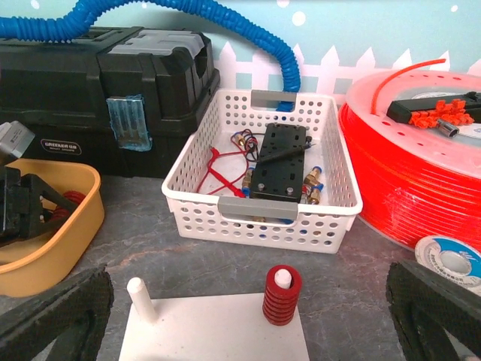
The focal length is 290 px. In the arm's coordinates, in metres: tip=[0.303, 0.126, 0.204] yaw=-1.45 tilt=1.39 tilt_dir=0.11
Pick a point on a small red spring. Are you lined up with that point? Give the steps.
Small red spring: at (281, 295)
Where the gripper would land if lowered vertically: below the image
Offset right in the image ~ 0.034 m
Offset up in the image ~ 0.072 m
Image right, in the arm's axes = (cos(yaw), sin(yaw)) = (cos(-1.45), sin(-1.45)) = (0.121, -0.993)
Image up, in the arm's axes = (-sin(yaw), cos(yaw)) = (0.993, 0.121)
Move = offset right * image right + offset up * image up = 0.034 * (0.121, -0.993) + 0.072 * (0.993, 0.121) = (0.076, -0.025) m
Target = tip + move = (0.303, 0.126) + (0.076, -0.025) = (0.379, 0.101) m
Length of the move = sqrt(0.076**2 + (-0.025)**2) = 0.080 m
Lined up (within 0.02 m)? 0.080 >= 0.02, so no
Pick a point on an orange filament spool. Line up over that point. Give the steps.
Orange filament spool: at (406, 173)
Where the gripper would land if lowered vertically: below the image
Offset right in the image ~ 0.176 m
Offset up in the image ~ 0.193 m
Image right, in the arm's axes = (cos(yaw), sin(yaw)) = (cos(-1.45), sin(-1.45)) = (0.121, -0.993)
Image up, in the arm's axes = (-sin(yaw), cos(yaw)) = (0.993, 0.121)
Move = offset right * image right + offset up * image up = 0.176 * (0.121, -0.993) + 0.193 * (0.993, 0.121) = (0.213, -0.151) m
Target = tip + move = (0.303, 0.126) + (0.213, -0.151) = (0.516, -0.025) m
Length of the move = sqrt(0.213**2 + (-0.151)**2) = 0.261 m
Lined up already (within 0.02 m)? 0.261 >= 0.02, so no
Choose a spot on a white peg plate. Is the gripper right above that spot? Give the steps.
White peg plate: at (218, 331)
Where the gripper would land if lowered vertically: below the image
Offset right in the image ~ -0.018 m
Offset up in the image ~ 0.067 m
Image right, in the arm's axes = (cos(yaw), sin(yaw)) = (cos(-1.45), sin(-1.45)) = (0.121, -0.993)
Image up, in the arm's axes = (-sin(yaw), cos(yaw)) = (0.993, 0.121)
Move = offset right * image right + offset up * image up = -0.018 * (0.121, -0.993) + 0.067 * (0.993, 0.121) = (0.064, 0.026) m
Target = tip + move = (0.303, 0.126) + (0.064, 0.026) = (0.367, 0.152) m
Length of the move = sqrt(0.064**2 + 0.026**2) = 0.069 m
Lined up (within 0.02 m)? 0.069 >= 0.02, so no
